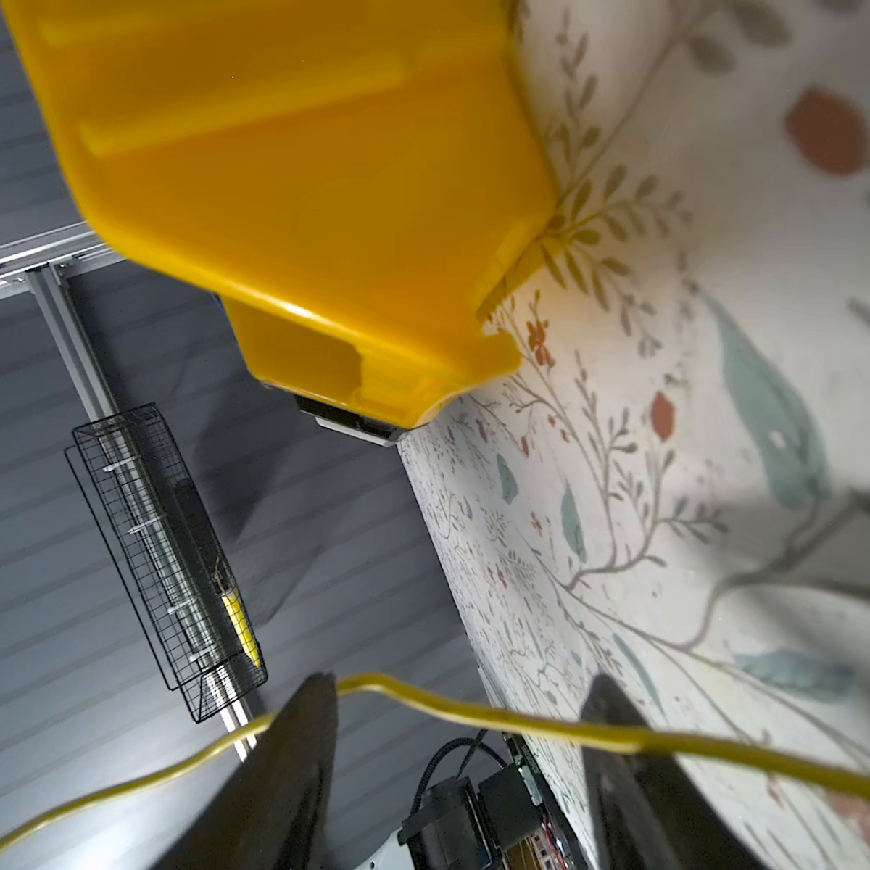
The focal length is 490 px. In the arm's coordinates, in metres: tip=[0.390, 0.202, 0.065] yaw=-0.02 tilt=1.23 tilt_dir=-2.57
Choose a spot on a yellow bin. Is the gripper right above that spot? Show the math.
Yellow bin: at (299, 152)
Where the gripper would land: (684, 581)
Error right in the picture ≈ -0.072 m
Error up in the picture ≈ 0.062 m
Picture right, in the arm's axes = (cos(yaw), sin(yaw)) = (cos(-0.02), sin(-0.02)) = (1.000, -0.020)
Picture up, in the arm's axes = (-sin(yaw), cos(yaw)) = (0.020, 1.000)
Move = error right * picture right + error up * picture up = -0.072 * (1.000, -0.020) + 0.062 * (0.020, 1.000) = (-0.071, 0.063) m
New position = tip + move = (0.390, 0.202) + (-0.071, 0.063) = (0.319, 0.265) m
Length of the move = sqrt((-0.071)^2 + 0.063^2) = 0.095 m
Lined up (within 0.02 m)? 0.095 >= 0.02, so no
